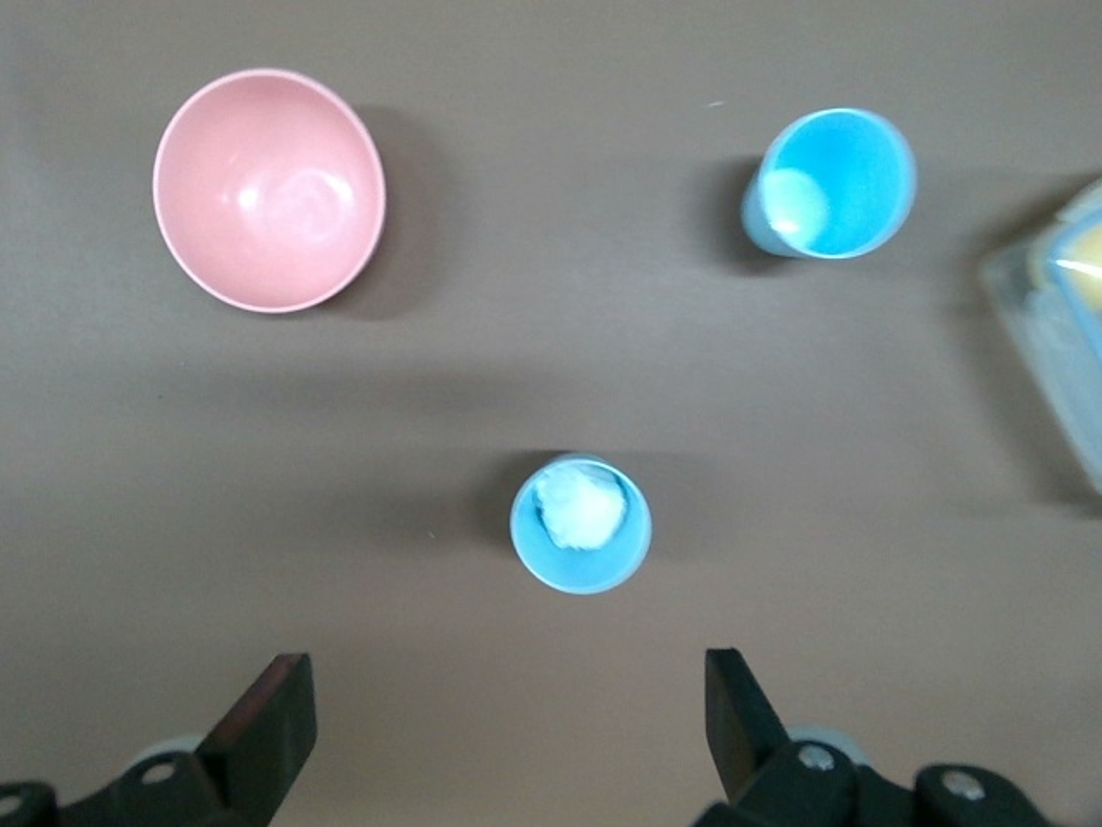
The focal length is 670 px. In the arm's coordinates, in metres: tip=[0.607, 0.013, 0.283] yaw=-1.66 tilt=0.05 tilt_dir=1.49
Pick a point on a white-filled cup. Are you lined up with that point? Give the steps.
White-filled cup: pixel (581, 524)
Going straight down, the gripper lands at: (553, 460)
Offset right in the picture ≈ 0.018 m
Offset up in the picture ≈ -0.040 m
Picture right, in the arm's axes = (cos(yaw), sin(yaw)) = (cos(-1.66), sin(-1.66)) = (-0.089, -0.996)
Picture up, in the arm's axes = (-sin(yaw), cos(yaw)) = (0.996, -0.089)
Move = offset right * picture right + offset up * picture up = 0.018 * (-0.089, -0.996) + (-0.040) * (0.996, -0.089) = (-0.041, -0.014) m
Goal = tip + move = (0.607, 0.013) + (-0.041, -0.014) = (0.566, -0.001) m
Length of the move = sqrt((-0.041)^2 + (-0.014)^2) = 0.043 m
Lined up (within 0.02 m)? 0.043 >= 0.02, so no
